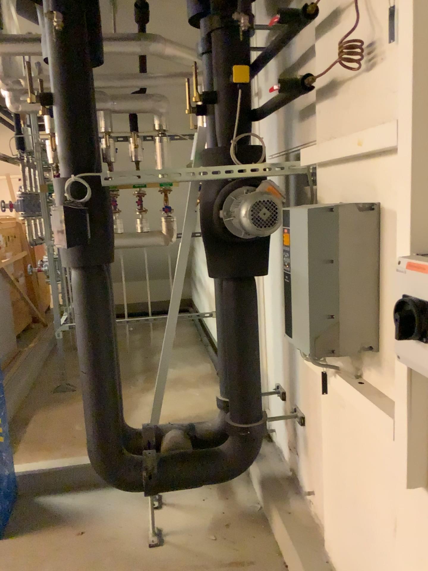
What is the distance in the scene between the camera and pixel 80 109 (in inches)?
70.6

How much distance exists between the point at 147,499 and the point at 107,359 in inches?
36.6

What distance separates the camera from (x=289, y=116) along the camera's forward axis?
2.02 meters

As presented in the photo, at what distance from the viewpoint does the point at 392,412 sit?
1188mm

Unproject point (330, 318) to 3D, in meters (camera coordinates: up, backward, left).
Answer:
(-0.11, -1.30, -0.32)

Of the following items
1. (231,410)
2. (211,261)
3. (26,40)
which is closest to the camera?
(211,261)

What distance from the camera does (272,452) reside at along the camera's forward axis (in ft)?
8.58

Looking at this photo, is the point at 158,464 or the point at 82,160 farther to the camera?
the point at 158,464

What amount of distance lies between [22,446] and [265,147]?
2383mm

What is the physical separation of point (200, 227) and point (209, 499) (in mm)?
1396

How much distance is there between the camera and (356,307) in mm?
1303

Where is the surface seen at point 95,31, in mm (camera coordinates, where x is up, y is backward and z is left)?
(951, -1816, 450)

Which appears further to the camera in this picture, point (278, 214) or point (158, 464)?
point (158, 464)

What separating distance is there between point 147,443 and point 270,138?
60.0 inches

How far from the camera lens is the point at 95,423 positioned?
2.04 m

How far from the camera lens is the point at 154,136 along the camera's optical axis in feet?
11.7

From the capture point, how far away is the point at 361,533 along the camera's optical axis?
1.53 metres

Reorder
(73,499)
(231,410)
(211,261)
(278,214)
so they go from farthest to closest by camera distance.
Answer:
(73,499)
(231,410)
(211,261)
(278,214)

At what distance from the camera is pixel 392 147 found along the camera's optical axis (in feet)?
3.57

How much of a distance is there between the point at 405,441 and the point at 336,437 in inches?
21.9

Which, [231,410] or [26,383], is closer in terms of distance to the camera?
[231,410]

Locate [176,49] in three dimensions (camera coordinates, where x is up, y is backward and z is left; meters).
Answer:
(1.47, -3.03, 0.24)

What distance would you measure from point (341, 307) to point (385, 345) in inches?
6.1
